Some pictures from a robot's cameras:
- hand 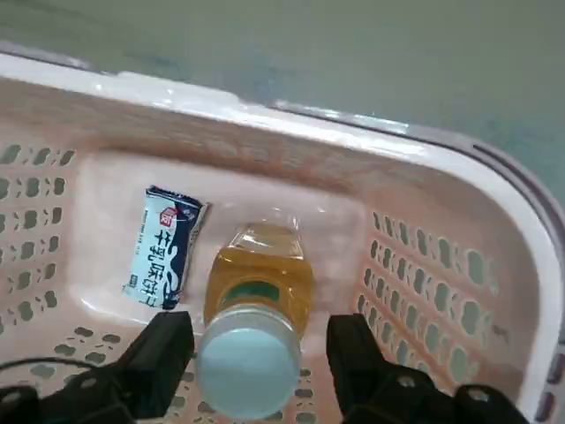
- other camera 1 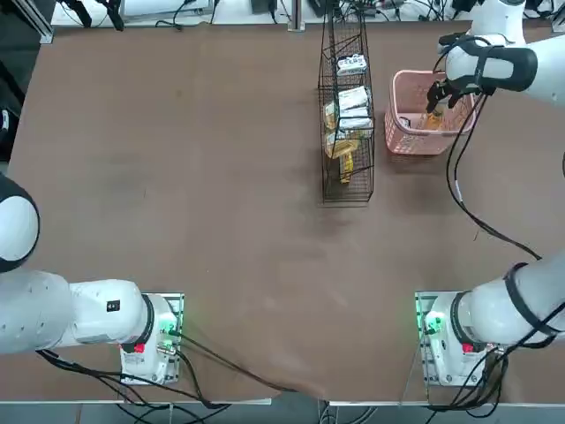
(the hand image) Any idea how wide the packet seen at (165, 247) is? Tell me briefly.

roughly 4.0 cm

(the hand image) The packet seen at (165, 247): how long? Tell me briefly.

Maybe 8.9 cm.

